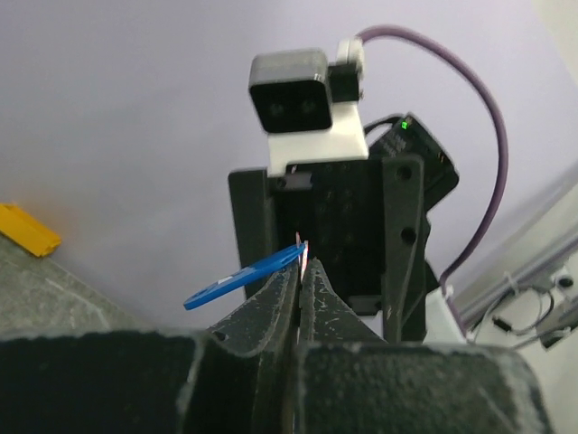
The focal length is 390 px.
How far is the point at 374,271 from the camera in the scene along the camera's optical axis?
0.744 feet

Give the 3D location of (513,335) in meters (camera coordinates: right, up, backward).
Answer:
(0.389, -0.206, -0.640)

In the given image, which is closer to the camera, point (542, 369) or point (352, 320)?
point (352, 320)

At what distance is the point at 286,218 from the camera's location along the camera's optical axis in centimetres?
22.9

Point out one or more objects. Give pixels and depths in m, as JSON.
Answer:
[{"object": "yellow block", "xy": [23, 228], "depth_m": 0.669}]

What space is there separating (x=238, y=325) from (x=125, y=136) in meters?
0.648

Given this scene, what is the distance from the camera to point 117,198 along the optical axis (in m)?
0.700

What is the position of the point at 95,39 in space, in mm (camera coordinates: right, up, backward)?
(-288, 265, -605)

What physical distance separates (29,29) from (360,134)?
0.608m

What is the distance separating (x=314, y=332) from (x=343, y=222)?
148 millimetres

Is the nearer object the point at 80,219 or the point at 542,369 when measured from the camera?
the point at 80,219

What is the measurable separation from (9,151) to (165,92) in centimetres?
28.0

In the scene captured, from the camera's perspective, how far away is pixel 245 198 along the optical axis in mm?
217

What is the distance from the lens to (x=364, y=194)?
0.715ft

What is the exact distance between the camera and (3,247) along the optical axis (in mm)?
655

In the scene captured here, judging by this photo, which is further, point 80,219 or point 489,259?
point 489,259

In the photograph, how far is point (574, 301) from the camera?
0.634m

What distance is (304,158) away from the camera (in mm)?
235
